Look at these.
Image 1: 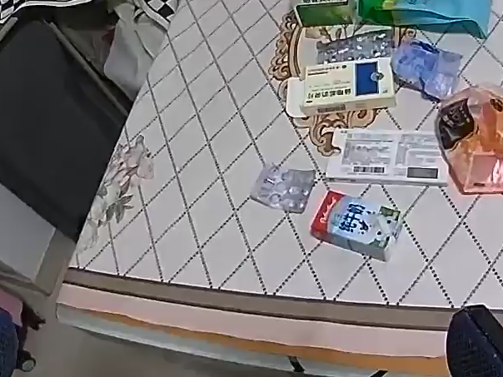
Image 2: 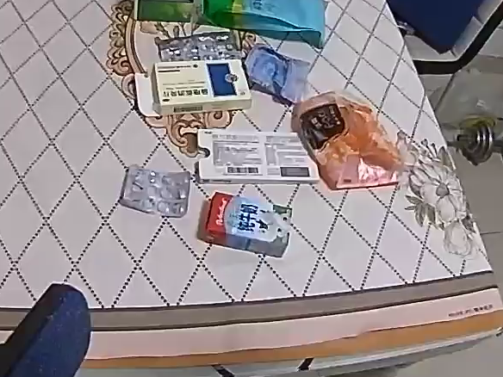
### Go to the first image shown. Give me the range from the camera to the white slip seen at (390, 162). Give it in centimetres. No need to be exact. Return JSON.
{"value_cm": 59}

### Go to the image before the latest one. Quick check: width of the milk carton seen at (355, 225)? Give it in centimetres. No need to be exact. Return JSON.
{"value_cm": 6}

